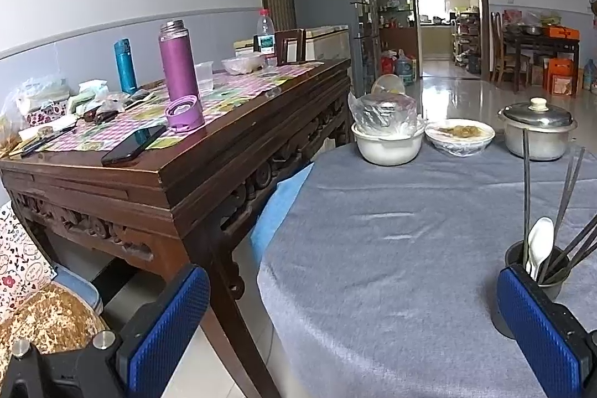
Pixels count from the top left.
[request] What's the actual width across the plastic bag at (384, 114)? [centimeters] Format: JSON
[reply] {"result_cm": 15.1}
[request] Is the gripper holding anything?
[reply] No, the gripper's jaws are open and empty.
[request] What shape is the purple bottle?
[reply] The purple bottle is a tall cylinder.
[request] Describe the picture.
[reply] Two blue-padded gripper jaws face a cloth-covered table with bowls, a lidded pot and a utensil holder, beside a carved dark wooden table with bottles and a phone on it.
[request] How far away from the viewer does the cluttered dark wooden side table at (174, 166) sit? [centimeters] Format: JSON
[reply] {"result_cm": 42.7}
